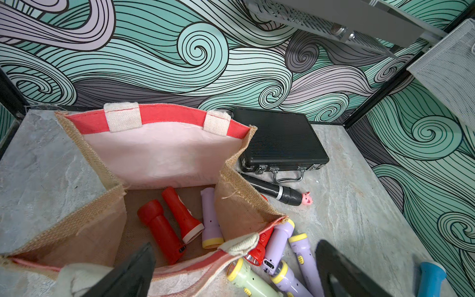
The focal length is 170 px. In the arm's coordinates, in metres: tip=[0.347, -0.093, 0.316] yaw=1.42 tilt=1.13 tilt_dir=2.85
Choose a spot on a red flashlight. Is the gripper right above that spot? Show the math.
Red flashlight: at (192, 227)
Going straight down, the gripper lands at: (210, 262)
Offset right in the image ≈ -0.015 m
Offset up in the image ≈ 0.073 m
Image right, in the arm's axes = (cos(yaw), sin(yaw)) = (cos(1.42), sin(1.42)) = (0.150, 0.989)
Image up, in the arm's axes = (-sin(yaw), cos(yaw)) = (-0.989, 0.150)
Move = offset right × image right + offset up × image up = -0.015 × (0.150, 0.989) + 0.073 × (-0.989, 0.150) = (-0.074, -0.004) m
Goal = tip + move = (0.347, -0.093) + (-0.074, -0.004) = (0.273, -0.097) m
Length of the move = √((-0.074)² + (-0.004)²) = 0.074 m
Lined up (within 0.02 m)? 0.074 ≥ 0.02, so no
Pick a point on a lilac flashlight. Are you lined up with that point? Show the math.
Lilac flashlight: at (282, 229)
Going straight down, the gripper lands at: (210, 262)
Offset right in the image ≈ 0.201 m
Offset up in the image ≈ 0.084 m
Image right, in the arm's axes = (cos(yaw), sin(yaw)) = (cos(1.42), sin(1.42)) = (0.150, 0.989)
Image up, in the arm's axes = (-sin(yaw), cos(yaw)) = (-0.989, 0.150)
Move = offset right × image right + offset up × image up = 0.201 × (0.150, 0.989) + 0.084 × (-0.989, 0.150) = (-0.053, 0.211) m
Goal = tip + move = (0.347, -0.093) + (-0.053, 0.211) = (0.294, 0.118) m
Length of the move = √((-0.053)² + 0.211²) = 0.218 m
Lined up (within 0.02 m)? 0.218 ≥ 0.02, so no
